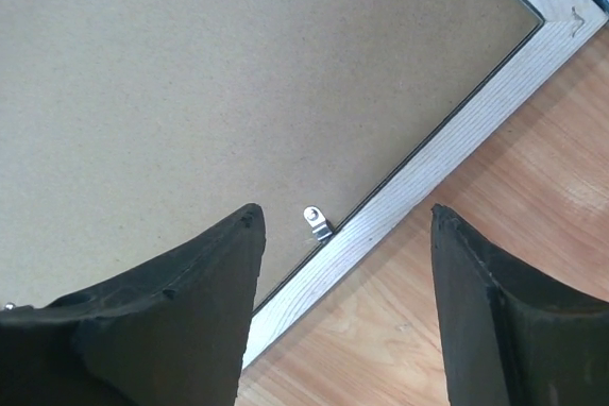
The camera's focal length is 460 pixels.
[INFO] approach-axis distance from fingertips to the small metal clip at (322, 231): 3 cm
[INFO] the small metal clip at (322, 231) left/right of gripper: left
